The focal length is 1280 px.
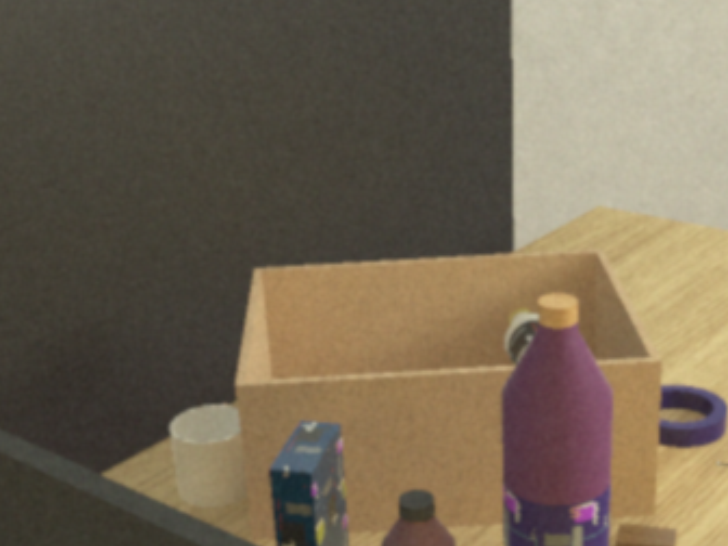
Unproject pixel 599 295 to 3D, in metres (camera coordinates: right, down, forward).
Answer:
(0.269, 0.026, 1.465)

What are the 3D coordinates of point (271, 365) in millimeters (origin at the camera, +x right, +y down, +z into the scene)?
(-109, 109, 1513)

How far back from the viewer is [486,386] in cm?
120.2

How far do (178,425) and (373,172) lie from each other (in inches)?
27.69

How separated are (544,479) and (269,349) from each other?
0.574 m

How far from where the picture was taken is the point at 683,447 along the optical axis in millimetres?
1377

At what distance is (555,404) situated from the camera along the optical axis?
97.4 centimetres

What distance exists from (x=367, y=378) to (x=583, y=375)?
0.274 metres

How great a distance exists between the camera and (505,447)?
1017mm

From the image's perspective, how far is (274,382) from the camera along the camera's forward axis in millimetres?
1199

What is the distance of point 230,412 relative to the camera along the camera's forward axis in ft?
4.474

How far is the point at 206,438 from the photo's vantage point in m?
1.379

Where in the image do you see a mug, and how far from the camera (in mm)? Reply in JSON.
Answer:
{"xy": [209, 464], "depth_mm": 1302}

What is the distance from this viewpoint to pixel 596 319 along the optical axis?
148.7 cm

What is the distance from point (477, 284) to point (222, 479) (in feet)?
1.248
